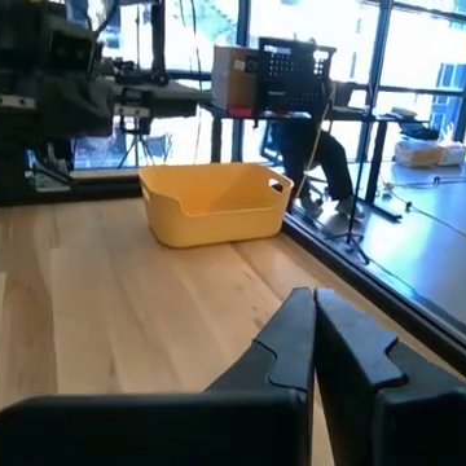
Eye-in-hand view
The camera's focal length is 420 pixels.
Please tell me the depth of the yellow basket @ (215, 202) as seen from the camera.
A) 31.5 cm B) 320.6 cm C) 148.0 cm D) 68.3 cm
D
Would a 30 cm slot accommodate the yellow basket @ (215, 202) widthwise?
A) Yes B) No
A
